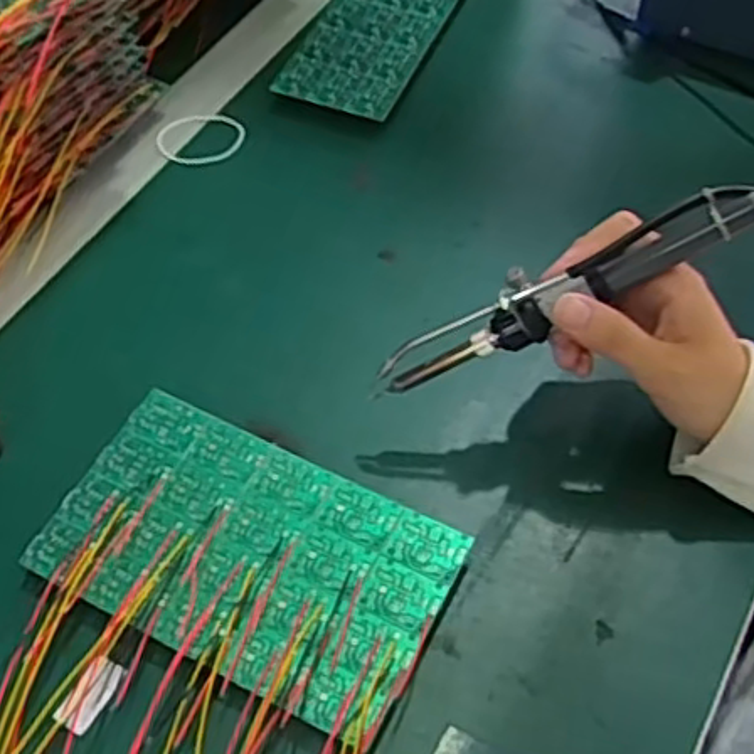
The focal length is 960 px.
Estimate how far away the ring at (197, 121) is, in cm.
59.8
